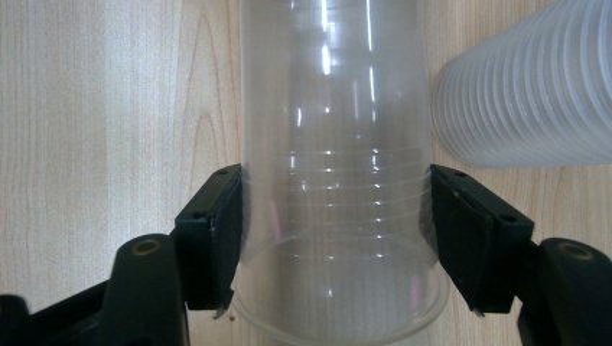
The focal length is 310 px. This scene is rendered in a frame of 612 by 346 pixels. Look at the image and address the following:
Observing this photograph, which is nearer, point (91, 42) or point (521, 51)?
point (521, 51)

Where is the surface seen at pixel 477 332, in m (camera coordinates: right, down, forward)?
(0.104, 0.097, 0.188)

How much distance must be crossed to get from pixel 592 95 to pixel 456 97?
0.206ft

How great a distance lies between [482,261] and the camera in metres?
0.070

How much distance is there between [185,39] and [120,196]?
0.275 feet

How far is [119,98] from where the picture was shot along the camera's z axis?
5.93 inches

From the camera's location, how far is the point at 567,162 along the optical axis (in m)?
0.131

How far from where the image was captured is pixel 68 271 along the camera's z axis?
144 mm

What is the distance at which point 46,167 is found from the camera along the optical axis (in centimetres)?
14.4

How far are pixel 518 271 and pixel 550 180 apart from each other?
0.172 meters

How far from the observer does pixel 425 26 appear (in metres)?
0.182

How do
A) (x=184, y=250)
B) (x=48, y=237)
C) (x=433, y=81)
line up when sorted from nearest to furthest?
1. (x=184, y=250)
2. (x=48, y=237)
3. (x=433, y=81)

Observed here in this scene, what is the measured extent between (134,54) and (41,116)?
0.168 ft

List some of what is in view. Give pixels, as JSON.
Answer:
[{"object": "single clear cup", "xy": [335, 179]}]

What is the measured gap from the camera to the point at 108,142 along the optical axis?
5.88 inches

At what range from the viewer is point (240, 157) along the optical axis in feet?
0.529

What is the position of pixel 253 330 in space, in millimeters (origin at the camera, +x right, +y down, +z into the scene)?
(-27, 81, 160)

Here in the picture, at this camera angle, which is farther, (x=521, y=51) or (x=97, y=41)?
(x=97, y=41)
